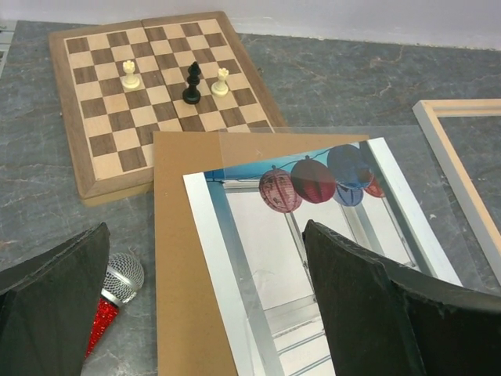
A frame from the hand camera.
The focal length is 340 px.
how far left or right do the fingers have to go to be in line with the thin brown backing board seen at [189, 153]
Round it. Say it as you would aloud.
left: three centimetres
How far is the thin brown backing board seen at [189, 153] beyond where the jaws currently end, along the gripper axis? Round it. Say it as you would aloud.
twenty-three centimetres
